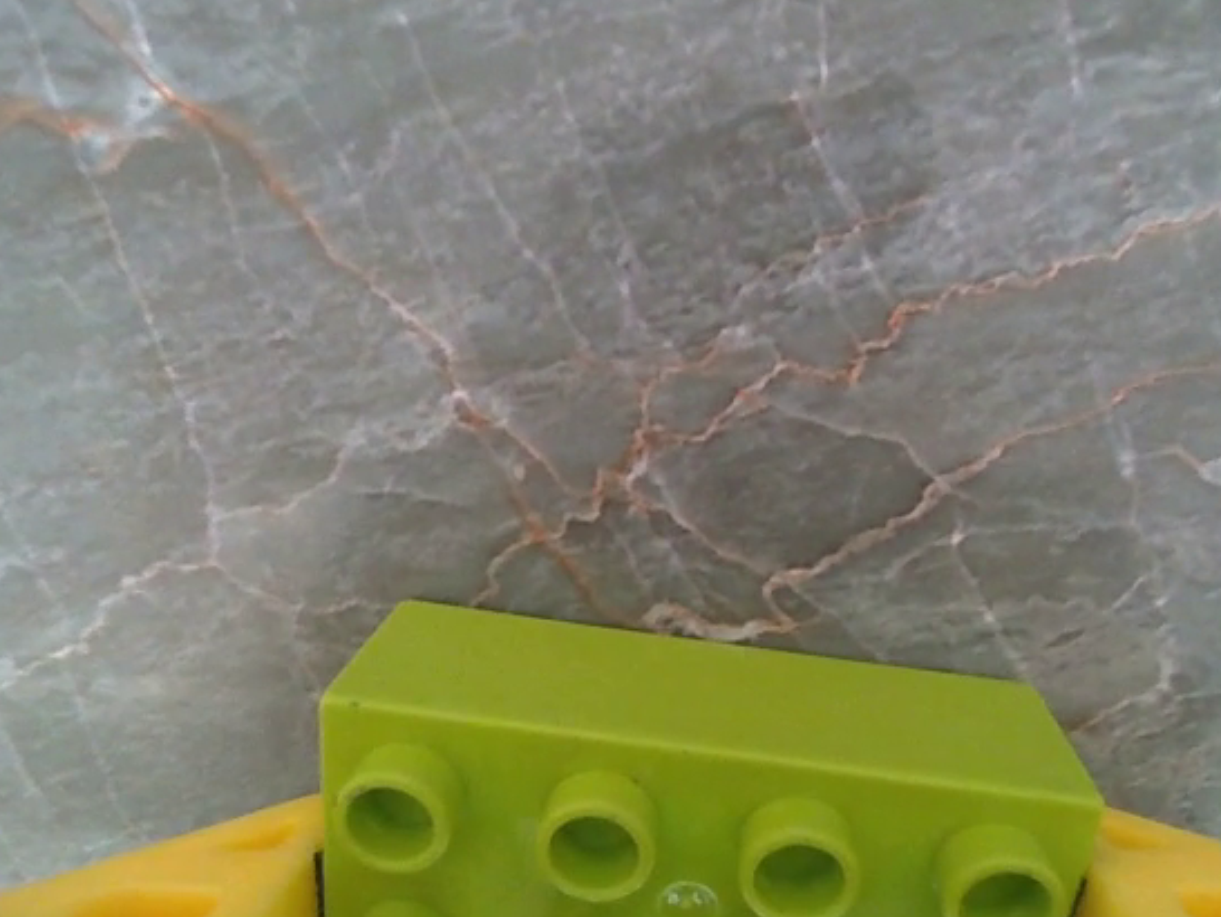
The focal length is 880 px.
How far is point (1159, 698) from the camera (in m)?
0.086
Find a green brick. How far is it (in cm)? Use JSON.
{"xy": [600, 835], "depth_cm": 7.3}
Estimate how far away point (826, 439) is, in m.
0.080
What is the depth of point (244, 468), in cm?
8.4
